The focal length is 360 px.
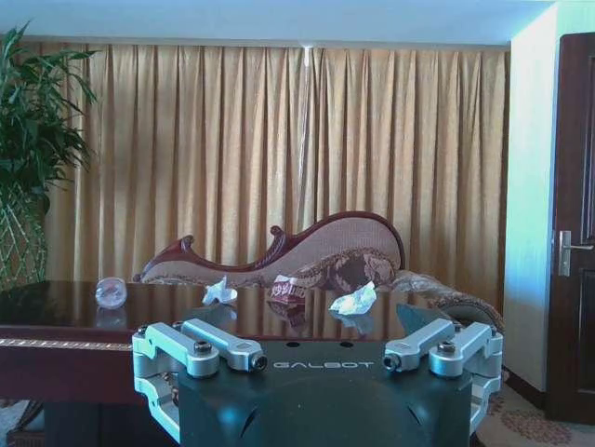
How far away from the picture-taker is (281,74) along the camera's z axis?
111.45 inches

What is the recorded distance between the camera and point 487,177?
9.302ft

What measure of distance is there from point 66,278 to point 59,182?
2.519ft

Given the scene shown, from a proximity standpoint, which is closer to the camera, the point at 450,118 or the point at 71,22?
the point at 71,22

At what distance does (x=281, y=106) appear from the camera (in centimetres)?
282.6

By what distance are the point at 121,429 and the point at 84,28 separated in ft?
8.419

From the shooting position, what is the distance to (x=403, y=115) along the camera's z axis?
2852 millimetres

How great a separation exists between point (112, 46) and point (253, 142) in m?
1.361

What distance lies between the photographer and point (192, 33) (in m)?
2.529

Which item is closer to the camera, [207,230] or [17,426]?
[17,426]

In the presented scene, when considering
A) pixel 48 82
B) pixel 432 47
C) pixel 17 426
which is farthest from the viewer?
pixel 432 47

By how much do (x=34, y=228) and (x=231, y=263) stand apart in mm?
1298

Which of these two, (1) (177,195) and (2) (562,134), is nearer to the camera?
(2) (562,134)

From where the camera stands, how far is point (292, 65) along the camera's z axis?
2820 millimetres

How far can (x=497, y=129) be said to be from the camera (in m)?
2.811

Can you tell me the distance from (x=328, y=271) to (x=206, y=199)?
129.2 centimetres

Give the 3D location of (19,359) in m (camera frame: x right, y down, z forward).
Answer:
(-0.541, 0.265, 0.712)

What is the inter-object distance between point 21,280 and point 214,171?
144.8 cm

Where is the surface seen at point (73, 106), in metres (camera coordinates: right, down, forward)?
(-1.467, -0.797, 2.408)

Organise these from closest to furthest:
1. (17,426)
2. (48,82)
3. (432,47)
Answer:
(17,426), (48,82), (432,47)

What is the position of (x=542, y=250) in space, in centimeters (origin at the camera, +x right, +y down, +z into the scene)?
(140.1, 13.6, 203.1)

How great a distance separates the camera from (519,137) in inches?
90.55

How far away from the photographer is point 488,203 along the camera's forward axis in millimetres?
2829
